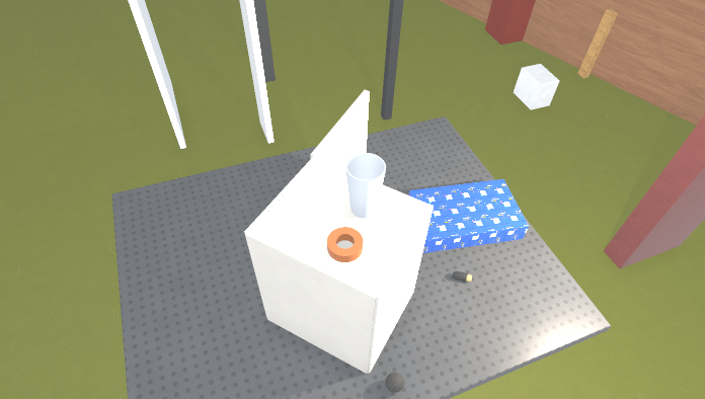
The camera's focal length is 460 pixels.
<question>So how far away from us is the ball at (394, 382) in this picture?</question>
<answer>roughly 0.942 m</answer>
<question>Along the viewing direction, how far away is the box at (471, 215)?</question>
<answer>roughly 1.219 m</answer>
<question>Camera-to-cup at (363, 188) range?</question>
<answer>roughly 0.787 m</answer>
<question>depth from camera for the surface at (637, 287)</question>
<answer>roughly 2.233 m</answer>
<question>how far away is the surface at (253, 286) from the camera in this shot</question>
<answer>roughly 1.133 m</answer>
